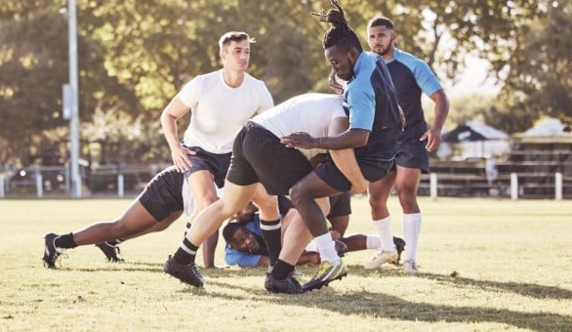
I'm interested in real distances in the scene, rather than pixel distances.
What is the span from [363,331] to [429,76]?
4.40 meters

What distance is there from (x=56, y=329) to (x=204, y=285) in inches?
102

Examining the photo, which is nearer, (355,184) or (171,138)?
(355,184)

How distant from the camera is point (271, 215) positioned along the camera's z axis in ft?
31.2

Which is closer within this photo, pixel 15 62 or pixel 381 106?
pixel 381 106

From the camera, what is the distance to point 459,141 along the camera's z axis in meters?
50.4

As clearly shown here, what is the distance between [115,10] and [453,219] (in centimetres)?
3317

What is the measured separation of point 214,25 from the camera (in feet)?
162

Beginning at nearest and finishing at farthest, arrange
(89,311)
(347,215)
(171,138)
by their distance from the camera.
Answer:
(89,311) < (171,138) < (347,215)

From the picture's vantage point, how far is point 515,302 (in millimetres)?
7743

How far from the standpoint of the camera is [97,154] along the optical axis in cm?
7133

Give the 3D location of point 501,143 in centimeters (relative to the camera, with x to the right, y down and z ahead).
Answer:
(1332, -142, 7079)

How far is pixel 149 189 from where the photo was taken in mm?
11088

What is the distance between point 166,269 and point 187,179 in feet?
5.28

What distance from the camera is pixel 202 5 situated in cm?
5029

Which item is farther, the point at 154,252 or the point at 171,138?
the point at 154,252

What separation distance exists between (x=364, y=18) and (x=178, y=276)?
38.0 m

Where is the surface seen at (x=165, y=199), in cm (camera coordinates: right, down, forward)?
(-116, 33, 1106)

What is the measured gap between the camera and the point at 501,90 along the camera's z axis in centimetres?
5133

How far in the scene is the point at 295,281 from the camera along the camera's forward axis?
8430 mm

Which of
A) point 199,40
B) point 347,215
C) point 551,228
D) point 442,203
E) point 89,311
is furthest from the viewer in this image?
point 199,40

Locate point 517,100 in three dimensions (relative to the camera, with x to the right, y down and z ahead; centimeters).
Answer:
(1254, -356, 6185)

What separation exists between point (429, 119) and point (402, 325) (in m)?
65.2
